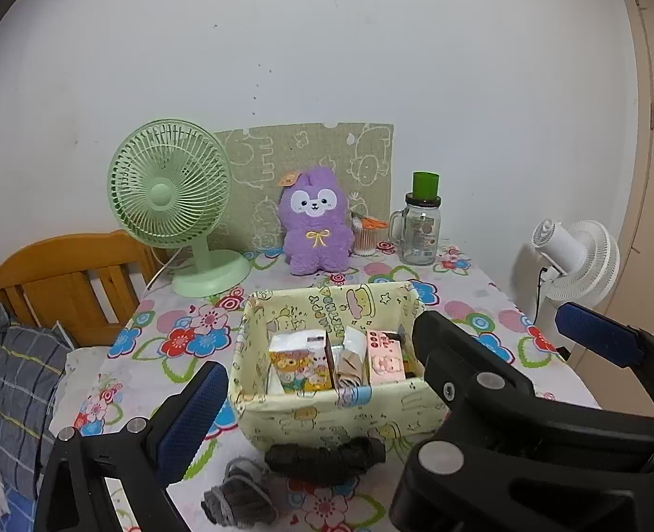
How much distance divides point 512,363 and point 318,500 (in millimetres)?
310

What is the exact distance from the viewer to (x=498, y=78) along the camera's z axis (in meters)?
0.53

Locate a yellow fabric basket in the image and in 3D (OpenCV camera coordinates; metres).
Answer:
(344, 416), at (0.013, 0.127, 0.222)

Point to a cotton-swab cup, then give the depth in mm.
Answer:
(366, 235), 615 mm

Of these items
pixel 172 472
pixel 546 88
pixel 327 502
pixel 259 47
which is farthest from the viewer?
pixel 546 88

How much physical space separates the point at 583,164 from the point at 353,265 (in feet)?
2.90

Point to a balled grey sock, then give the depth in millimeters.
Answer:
[238, 499], 176 millimeters

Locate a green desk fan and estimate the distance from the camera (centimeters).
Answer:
(174, 201), 39.4 centimeters

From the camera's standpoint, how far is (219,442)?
0.26m

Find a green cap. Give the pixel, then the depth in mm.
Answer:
[426,186], 526 mm

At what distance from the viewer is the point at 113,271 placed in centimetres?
63.1

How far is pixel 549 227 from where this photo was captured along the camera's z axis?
600 mm

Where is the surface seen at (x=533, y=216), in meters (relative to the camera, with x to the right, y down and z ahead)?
(0.635, -0.164, 0.727)

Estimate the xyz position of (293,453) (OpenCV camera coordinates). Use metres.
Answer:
(-0.031, 0.161, 0.213)

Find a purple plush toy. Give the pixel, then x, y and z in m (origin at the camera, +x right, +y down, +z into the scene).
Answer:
(314, 220), at (-0.024, -0.087, 0.555)

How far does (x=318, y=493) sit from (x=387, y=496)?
65mm

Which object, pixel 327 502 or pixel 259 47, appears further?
pixel 259 47

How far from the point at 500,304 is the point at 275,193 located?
1.720 feet

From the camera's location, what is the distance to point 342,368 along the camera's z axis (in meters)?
0.28

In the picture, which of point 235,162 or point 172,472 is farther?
point 235,162

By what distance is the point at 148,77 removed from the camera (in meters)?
0.46

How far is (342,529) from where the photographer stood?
0.573ft

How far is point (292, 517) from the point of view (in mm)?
187
